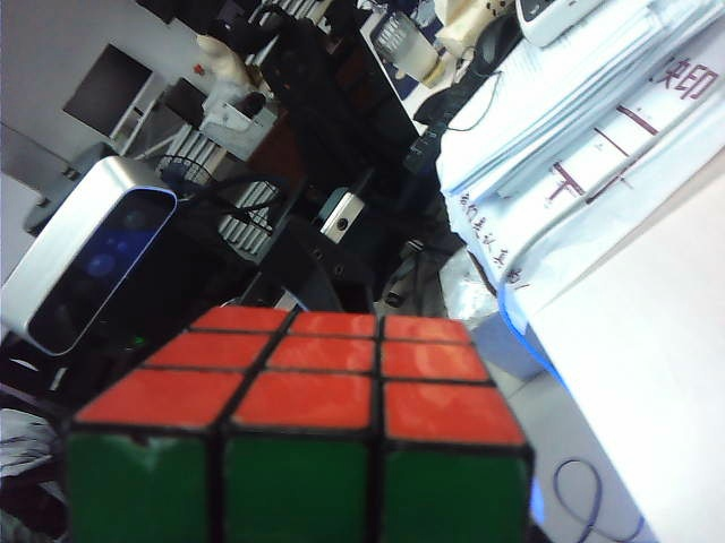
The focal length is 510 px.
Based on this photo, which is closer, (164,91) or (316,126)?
(316,126)

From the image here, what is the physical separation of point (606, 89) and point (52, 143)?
136.93 inches

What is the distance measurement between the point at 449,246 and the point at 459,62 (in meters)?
0.888

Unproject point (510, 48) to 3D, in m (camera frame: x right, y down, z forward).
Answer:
(0.207, -0.325, 0.757)

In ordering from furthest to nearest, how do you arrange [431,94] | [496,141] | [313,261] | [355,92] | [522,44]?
[355,92] > [431,94] > [522,44] > [496,141] > [313,261]

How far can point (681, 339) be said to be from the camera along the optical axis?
1.411 ft

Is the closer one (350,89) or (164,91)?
(350,89)

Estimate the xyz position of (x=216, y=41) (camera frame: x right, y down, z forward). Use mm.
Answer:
(-814, -1226, 2773)

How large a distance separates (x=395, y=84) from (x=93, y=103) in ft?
8.386

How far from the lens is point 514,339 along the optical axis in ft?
4.440

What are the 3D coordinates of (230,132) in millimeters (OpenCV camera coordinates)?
(-717, -710, 2675)

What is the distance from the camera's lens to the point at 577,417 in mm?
1306

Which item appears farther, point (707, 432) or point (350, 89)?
point (350, 89)

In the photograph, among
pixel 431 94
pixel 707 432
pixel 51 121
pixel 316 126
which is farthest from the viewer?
pixel 51 121

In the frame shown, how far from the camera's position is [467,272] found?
1.437 metres

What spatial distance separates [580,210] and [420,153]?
41.6 cm

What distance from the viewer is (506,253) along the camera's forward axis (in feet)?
2.038

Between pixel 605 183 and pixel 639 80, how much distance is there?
12.0 centimetres

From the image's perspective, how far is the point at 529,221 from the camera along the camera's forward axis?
1.985 feet

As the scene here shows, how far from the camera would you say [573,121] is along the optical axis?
58.4 centimetres

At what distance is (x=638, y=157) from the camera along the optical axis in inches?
20.50

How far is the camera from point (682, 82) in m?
0.514

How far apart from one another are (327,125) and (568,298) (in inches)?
46.23
